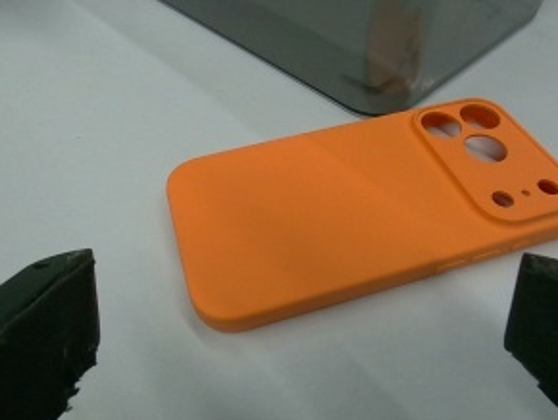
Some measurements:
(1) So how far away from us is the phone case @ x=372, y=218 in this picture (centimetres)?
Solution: About 15.0cm from the camera.
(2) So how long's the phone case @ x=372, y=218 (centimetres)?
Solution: I'd say 14.8cm.
